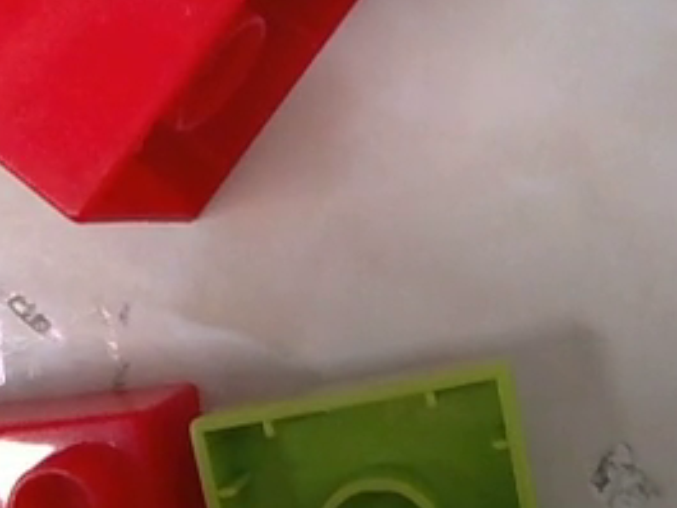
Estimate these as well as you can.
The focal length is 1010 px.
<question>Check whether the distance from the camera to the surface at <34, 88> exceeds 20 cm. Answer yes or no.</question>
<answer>No</answer>
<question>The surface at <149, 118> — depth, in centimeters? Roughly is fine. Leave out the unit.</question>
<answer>8</answer>
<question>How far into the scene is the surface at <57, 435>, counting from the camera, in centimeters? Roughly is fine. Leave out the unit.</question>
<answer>10</answer>
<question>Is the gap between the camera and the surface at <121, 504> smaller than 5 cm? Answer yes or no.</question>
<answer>No</answer>
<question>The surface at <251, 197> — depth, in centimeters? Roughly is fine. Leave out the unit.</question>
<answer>11</answer>
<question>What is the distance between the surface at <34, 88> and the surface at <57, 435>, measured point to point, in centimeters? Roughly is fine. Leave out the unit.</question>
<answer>3</answer>
